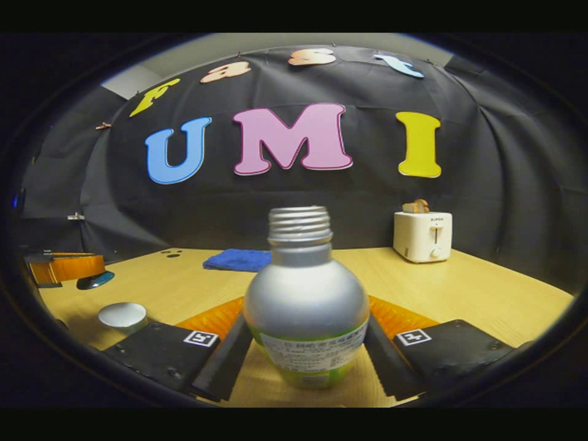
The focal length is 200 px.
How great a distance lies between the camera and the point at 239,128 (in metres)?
0.62

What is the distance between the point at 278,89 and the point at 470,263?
88.1cm

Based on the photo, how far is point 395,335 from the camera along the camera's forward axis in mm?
71

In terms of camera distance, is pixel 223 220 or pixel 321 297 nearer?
pixel 321 297

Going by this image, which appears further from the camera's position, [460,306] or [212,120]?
[212,120]

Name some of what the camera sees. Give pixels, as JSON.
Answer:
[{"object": "silver water bottle", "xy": [304, 300]}, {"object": "teacup", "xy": [122, 315]}]

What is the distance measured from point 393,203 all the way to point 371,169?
14.0 cm

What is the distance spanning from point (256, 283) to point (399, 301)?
0.866 ft

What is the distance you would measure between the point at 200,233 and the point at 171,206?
0.19 m

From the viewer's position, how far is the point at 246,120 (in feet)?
2.01

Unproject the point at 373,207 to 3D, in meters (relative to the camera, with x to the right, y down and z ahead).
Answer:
(0.252, -0.050, 0.603)

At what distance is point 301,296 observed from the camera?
0.08 metres

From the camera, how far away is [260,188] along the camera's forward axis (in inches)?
25.43

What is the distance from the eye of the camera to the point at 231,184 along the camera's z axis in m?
0.66

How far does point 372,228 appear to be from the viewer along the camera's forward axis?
24.17 inches

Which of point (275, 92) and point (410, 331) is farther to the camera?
point (275, 92)

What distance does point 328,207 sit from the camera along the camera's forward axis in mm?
626

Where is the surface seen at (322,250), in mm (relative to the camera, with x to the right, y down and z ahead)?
(13, 15, 92)
